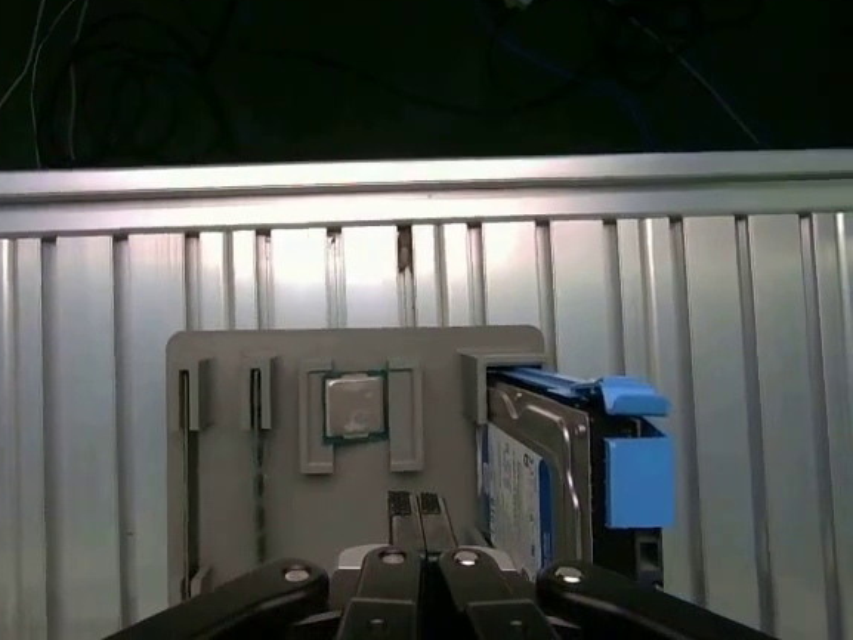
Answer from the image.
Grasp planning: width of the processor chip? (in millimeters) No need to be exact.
~31 mm

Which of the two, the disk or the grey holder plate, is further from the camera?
the grey holder plate

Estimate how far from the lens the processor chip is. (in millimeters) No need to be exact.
~309 mm

